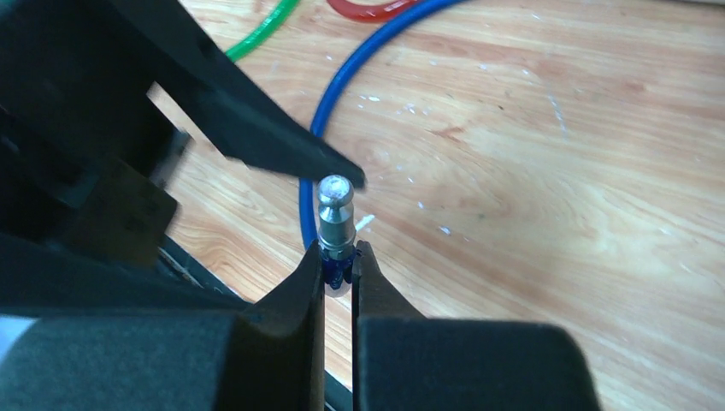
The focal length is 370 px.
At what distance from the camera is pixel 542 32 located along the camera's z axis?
0.247 m

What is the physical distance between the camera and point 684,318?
0.611 feet

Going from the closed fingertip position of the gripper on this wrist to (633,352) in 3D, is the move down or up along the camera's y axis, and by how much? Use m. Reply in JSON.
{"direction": "down", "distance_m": 0.060}

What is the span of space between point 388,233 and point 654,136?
0.173 m

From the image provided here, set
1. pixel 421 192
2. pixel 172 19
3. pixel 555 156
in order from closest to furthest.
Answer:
pixel 172 19 < pixel 555 156 < pixel 421 192

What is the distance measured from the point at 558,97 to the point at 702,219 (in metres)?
0.102

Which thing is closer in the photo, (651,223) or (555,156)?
(651,223)

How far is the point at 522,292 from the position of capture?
22.5 centimetres

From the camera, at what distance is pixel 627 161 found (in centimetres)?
21.0

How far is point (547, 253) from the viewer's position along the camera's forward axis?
0.730 ft

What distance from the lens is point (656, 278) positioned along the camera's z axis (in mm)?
195

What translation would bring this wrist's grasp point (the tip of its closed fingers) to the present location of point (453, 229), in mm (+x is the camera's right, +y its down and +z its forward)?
(71, -2, 105)

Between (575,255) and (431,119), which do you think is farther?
(431,119)

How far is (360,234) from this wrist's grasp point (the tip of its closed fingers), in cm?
14.1

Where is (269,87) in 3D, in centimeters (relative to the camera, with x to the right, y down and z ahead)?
(-9.1, -11.7, 37.2)

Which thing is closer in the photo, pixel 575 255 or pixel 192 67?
pixel 192 67

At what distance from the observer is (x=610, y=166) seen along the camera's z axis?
0.702ft

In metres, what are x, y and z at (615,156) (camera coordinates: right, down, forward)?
(0.151, -0.028, 0.214)

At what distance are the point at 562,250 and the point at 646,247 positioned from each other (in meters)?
0.041

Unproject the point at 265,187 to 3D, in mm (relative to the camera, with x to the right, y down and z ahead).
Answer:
(-89, -15, 351)

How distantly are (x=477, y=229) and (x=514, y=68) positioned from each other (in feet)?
0.372

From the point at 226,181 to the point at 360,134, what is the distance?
6.35 inches

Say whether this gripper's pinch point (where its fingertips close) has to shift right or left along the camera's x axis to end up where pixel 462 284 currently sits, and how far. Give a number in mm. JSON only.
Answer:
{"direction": "right", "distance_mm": 75}

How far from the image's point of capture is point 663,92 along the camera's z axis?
207mm

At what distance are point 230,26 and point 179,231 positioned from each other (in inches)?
9.56

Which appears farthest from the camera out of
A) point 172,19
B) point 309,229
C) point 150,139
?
point 309,229

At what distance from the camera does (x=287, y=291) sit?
9.3cm
